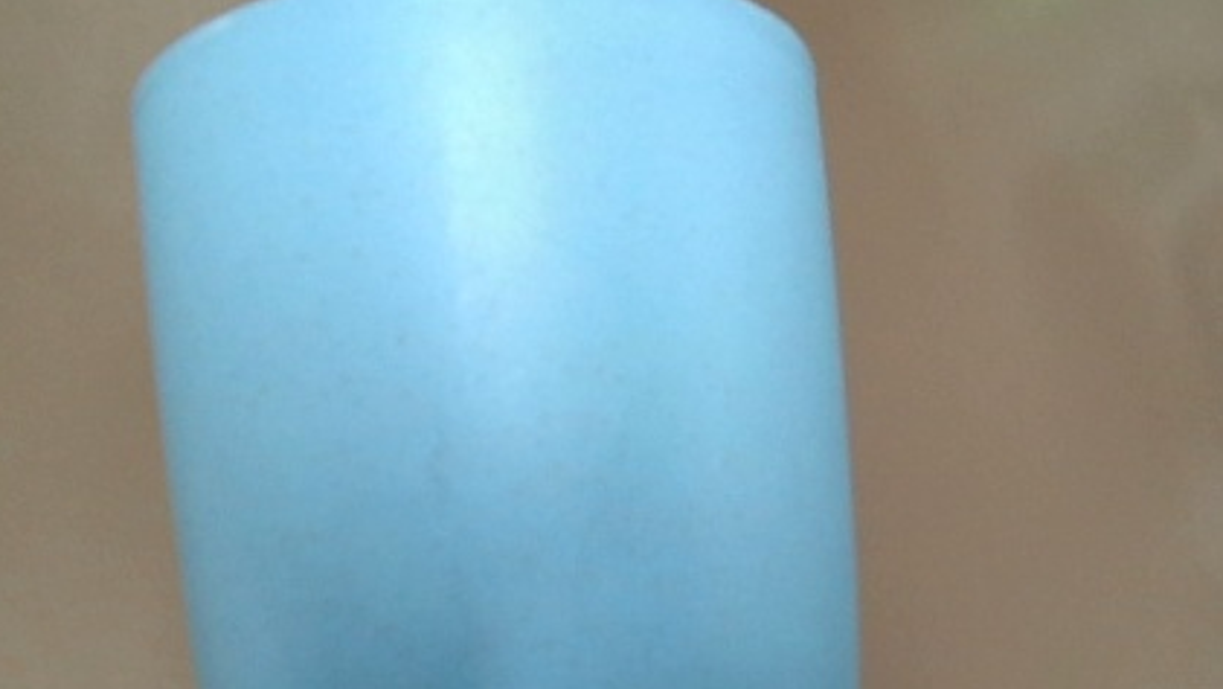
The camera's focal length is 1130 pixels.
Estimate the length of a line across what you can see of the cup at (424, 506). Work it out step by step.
Actual size ≈ 6.4 cm
Edges: (176, 527), (848, 471)
Apparent size = √((848 - 176)² + (527 - 471)²) = 674 px
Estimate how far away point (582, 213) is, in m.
0.094
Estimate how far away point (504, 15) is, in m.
0.093
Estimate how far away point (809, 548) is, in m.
0.106
